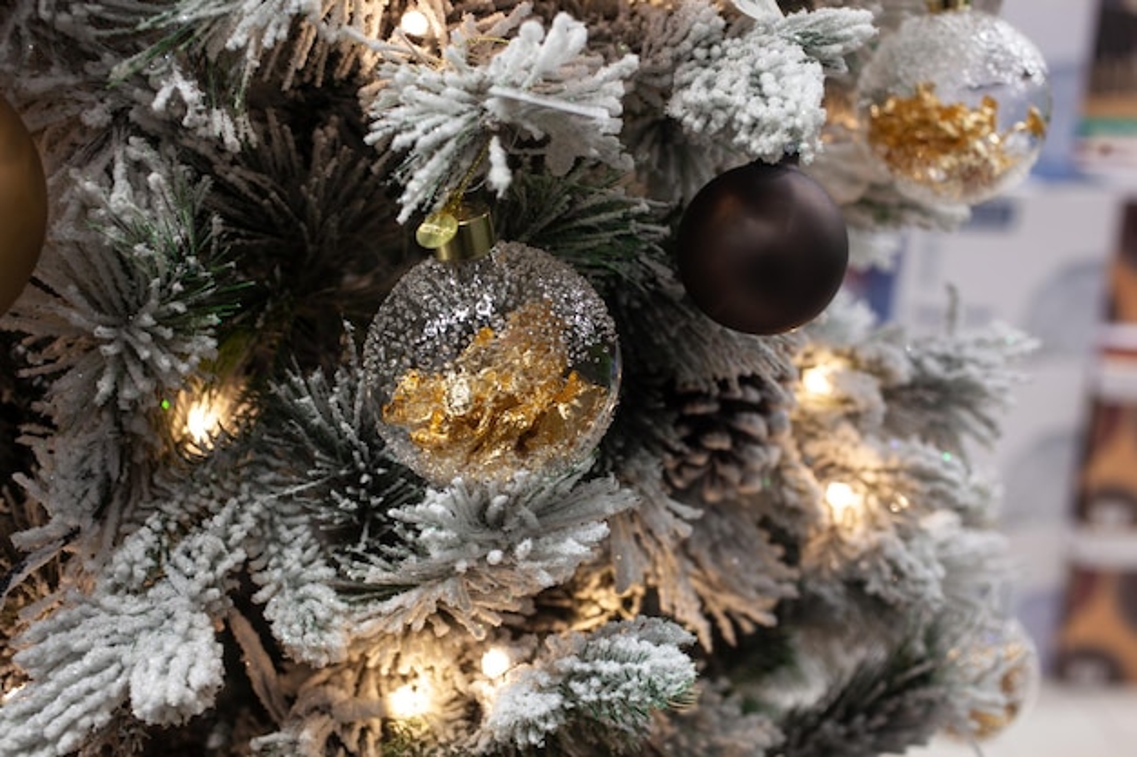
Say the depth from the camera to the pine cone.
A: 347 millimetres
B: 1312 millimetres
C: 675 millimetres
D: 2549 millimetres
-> C: 675 millimetres
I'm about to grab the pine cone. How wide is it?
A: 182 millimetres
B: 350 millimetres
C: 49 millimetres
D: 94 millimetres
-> C: 49 millimetres
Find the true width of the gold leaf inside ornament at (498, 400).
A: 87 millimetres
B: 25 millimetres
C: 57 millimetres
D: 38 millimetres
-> C: 57 millimetres
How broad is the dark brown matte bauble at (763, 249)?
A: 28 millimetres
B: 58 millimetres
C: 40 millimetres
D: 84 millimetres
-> B: 58 millimetres
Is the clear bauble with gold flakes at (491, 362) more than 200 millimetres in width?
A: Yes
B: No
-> B: No
